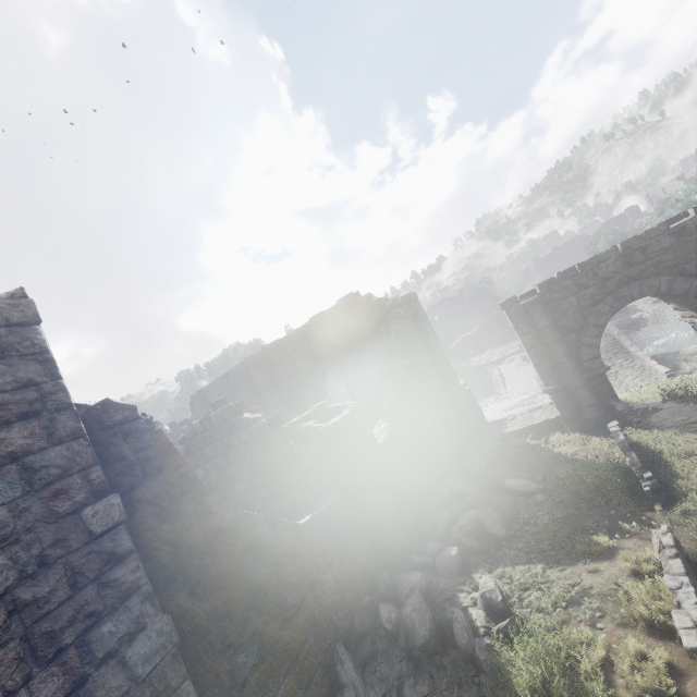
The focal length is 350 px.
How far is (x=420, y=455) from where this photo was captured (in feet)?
36.6

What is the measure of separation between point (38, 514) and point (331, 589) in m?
4.59

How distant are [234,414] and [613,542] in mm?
8740

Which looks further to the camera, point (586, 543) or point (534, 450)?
point (534, 450)

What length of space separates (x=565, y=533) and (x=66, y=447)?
8555 millimetres

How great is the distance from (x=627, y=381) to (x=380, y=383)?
1433cm

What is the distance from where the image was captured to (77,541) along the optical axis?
355cm

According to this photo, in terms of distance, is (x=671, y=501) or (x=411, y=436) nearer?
(x=671, y=501)

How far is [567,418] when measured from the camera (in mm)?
13273

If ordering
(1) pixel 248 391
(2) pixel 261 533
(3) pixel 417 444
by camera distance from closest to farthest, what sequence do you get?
(2) pixel 261 533
(3) pixel 417 444
(1) pixel 248 391

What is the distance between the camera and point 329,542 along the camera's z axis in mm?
6469

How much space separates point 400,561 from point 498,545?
7.19ft

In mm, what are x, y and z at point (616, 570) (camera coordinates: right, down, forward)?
(4300, 3550, 5582)

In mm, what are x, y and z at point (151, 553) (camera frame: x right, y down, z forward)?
(-2413, 2520, 4277)

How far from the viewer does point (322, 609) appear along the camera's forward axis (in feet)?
18.9

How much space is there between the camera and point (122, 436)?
4.59m

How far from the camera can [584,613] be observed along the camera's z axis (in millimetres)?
5000

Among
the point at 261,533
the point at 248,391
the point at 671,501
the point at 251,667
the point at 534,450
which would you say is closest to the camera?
the point at 251,667

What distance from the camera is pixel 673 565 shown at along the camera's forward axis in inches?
159

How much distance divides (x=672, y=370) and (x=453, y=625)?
21.0m

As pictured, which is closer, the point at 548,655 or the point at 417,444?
the point at 548,655

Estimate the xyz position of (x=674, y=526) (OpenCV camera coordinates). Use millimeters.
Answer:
(5594, 3054, 5977)

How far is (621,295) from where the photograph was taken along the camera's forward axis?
12086 mm
